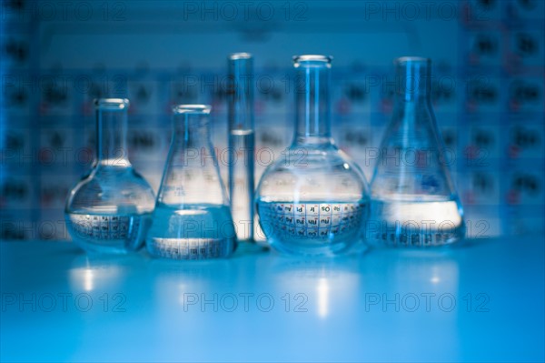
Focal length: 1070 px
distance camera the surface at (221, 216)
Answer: 0.766 m
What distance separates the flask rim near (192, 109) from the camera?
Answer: 0.771 m
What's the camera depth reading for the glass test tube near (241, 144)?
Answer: 0.818 m
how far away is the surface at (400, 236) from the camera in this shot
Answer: 0.802 m
